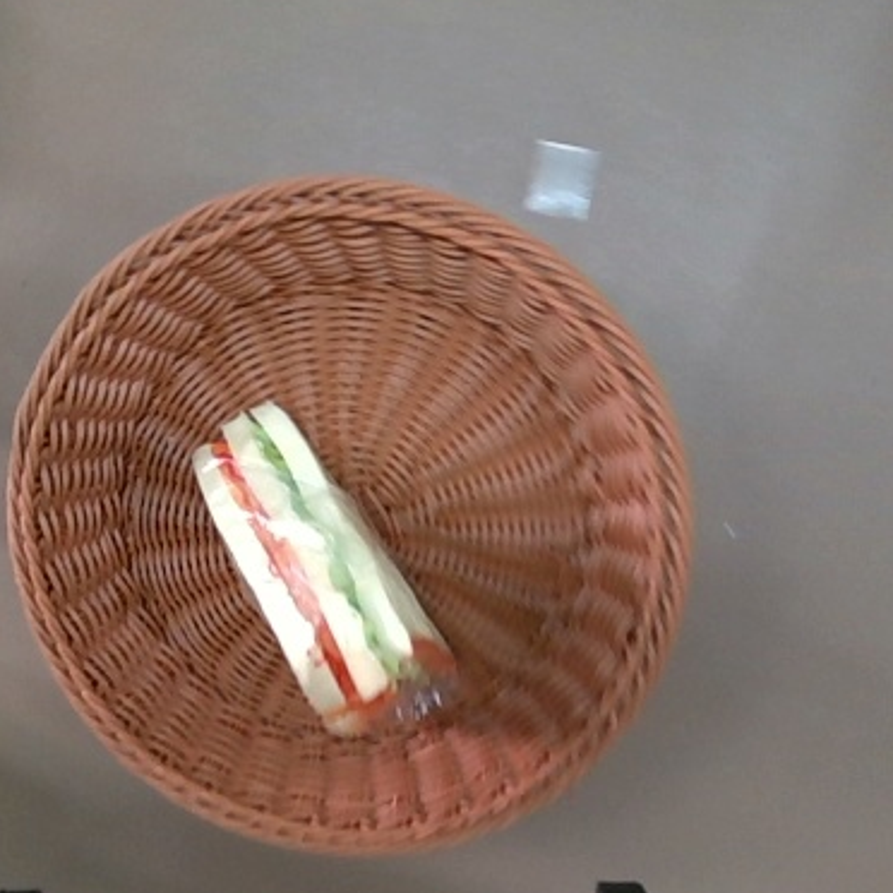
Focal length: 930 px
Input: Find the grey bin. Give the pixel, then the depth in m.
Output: I can't see the grey bin here.
